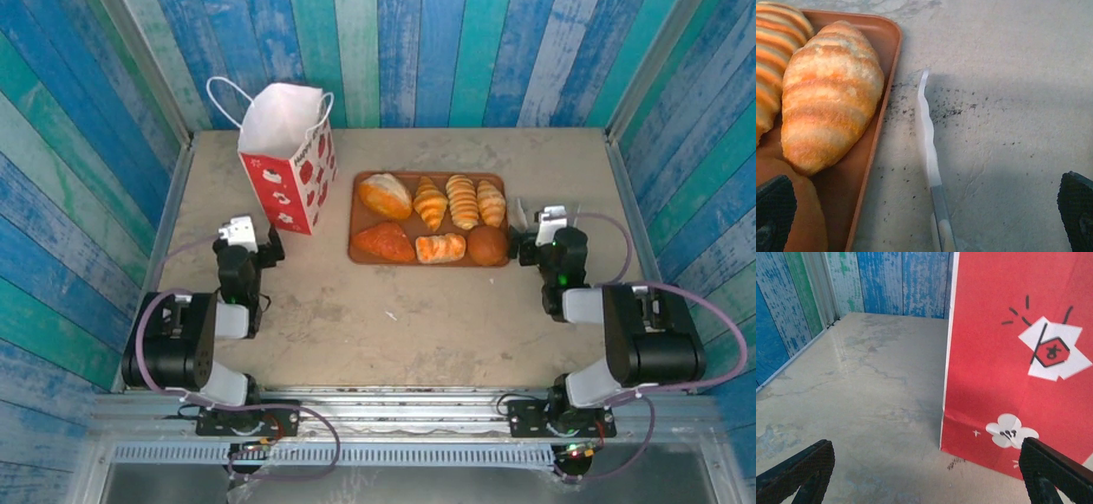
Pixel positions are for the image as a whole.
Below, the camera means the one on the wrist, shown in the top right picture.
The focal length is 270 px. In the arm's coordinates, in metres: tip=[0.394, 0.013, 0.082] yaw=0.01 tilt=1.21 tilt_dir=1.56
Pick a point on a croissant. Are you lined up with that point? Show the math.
Croissant: pixel (831, 94)
Going straight down, the gripper lands at: (919, 243)
Error right in the image ≈ -0.056 m
Error up in the image ≈ 0.074 m
Image right, in the arm's axes = (cos(yaw), sin(yaw)) = (cos(0.01), sin(0.01)) = (1.000, 0.010)
Image up, in the arm's axes = (-sin(yaw), cos(yaw)) = (-0.010, 1.000)
Move = error right · image right + error up · image up = -0.056 · (1.000, 0.010) + 0.074 · (-0.010, 1.000) = (-0.057, 0.073) m
Goal = tip + move = (0.394, 0.013) + (-0.057, 0.073) = (0.337, 0.086) m
Distance to move = √((-0.057)² + 0.073²) = 0.093 m
Lined up (within 0.02 m)? 0.093 ≥ 0.02, so no
